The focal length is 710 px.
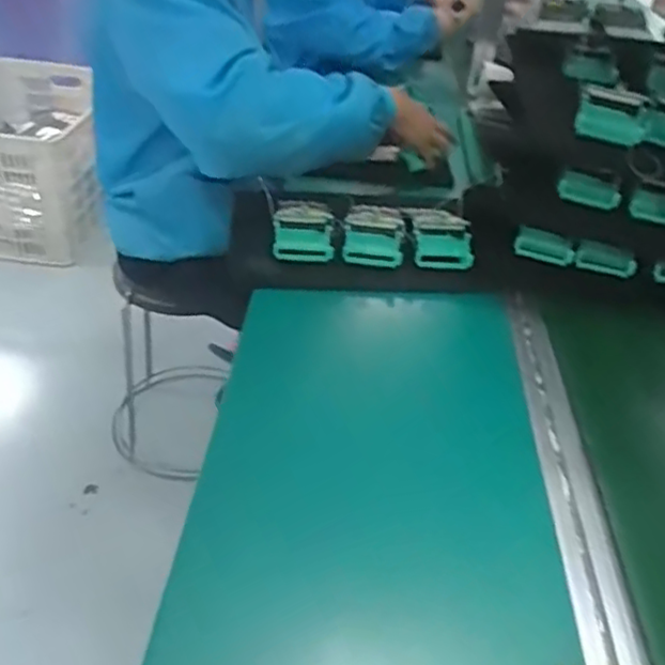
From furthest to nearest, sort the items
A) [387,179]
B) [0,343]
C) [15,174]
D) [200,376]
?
[0,343], [15,174], [200,376], [387,179]

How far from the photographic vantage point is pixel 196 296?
128.9 centimetres

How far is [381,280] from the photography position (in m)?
0.889

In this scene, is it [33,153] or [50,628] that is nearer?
[50,628]

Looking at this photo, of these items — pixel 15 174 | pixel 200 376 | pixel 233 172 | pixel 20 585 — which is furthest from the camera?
pixel 15 174

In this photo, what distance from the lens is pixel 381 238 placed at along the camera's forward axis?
0.901 meters

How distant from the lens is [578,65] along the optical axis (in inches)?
43.34

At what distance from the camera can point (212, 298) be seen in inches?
49.75

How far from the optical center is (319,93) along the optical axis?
3.073 feet

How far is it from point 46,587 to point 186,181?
89.6 centimetres

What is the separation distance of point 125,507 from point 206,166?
84.0 centimetres

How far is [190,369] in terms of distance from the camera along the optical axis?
1.880 meters

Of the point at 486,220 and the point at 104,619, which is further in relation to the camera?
the point at 104,619

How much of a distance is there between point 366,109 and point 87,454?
101.2 centimetres

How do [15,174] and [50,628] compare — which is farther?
[15,174]

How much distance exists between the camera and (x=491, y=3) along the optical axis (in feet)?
4.670

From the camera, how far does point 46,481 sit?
148.5 cm

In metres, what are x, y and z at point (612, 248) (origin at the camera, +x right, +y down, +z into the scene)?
(0.354, -0.106, 0.893)

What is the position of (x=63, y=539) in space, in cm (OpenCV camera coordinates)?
(-56.8, 43.7, 149.0)

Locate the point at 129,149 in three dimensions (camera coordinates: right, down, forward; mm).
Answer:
(-366, -332, 1277)

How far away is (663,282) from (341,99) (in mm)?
480

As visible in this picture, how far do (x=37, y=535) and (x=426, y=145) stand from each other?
3.586ft

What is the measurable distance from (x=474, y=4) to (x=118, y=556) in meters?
1.497
